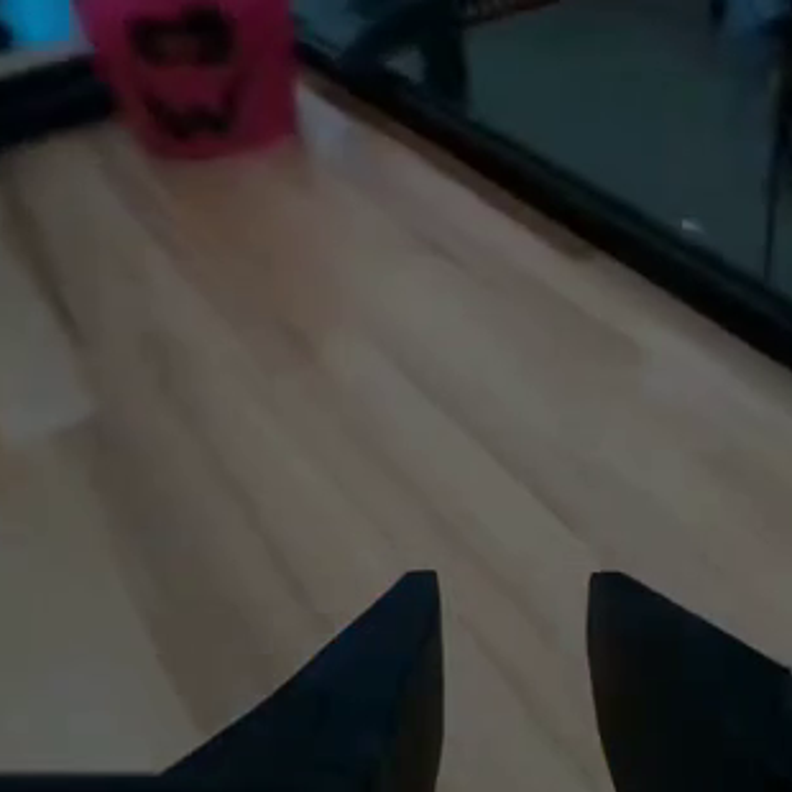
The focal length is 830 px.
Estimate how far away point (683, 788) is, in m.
0.075
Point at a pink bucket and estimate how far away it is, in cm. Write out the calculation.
Position in the image: (187, 72)
Opposite edges: (106, 80), (295, 80)
Apparent size = 295 − 106 = 189 px
Real size ≈ 11.4 cm
Depth = focal length × real size ÷ apparent size = 830 × 11.4 ÷ 189 = 50.1 cm
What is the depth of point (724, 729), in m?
0.067
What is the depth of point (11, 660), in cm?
27.8
